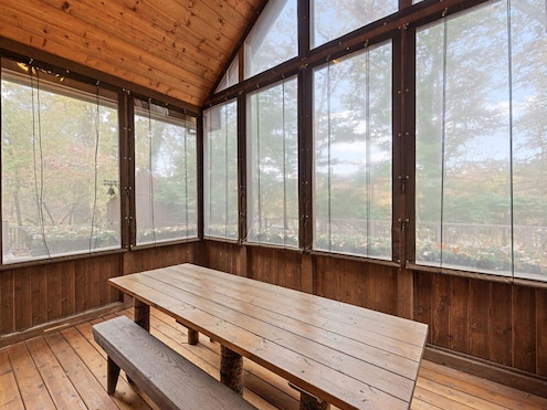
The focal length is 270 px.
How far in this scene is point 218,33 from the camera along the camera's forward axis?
10.4 feet

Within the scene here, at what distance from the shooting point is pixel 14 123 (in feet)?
7.53

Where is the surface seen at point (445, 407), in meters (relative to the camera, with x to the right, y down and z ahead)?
(1.04, 1.23, 1.71)

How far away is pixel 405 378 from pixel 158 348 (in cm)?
127

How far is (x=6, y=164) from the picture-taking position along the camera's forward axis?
226 centimetres

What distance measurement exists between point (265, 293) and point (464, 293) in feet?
4.91

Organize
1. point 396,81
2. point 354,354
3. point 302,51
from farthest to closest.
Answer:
point 302,51 → point 396,81 → point 354,354

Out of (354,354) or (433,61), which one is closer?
(354,354)

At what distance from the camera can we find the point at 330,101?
2.63 metres

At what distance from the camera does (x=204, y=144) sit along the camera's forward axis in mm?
3837

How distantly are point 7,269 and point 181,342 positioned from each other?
1641mm

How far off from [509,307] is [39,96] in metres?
4.20

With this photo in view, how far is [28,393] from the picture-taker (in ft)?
5.72

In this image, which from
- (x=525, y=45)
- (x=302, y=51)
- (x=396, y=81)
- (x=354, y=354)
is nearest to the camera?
(x=354, y=354)

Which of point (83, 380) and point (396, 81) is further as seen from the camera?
point (396, 81)

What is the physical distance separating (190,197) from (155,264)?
3.26 ft

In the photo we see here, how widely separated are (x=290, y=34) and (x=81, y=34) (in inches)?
82.6

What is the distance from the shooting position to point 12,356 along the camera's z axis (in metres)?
2.16

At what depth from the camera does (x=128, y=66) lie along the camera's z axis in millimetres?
2928

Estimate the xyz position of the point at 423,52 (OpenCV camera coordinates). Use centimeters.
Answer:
(117, -120, 214)

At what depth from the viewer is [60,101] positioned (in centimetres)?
255

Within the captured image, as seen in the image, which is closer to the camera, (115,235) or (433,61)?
(433,61)

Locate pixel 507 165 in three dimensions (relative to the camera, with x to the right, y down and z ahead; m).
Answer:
(1.55, -0.27, 1.85)
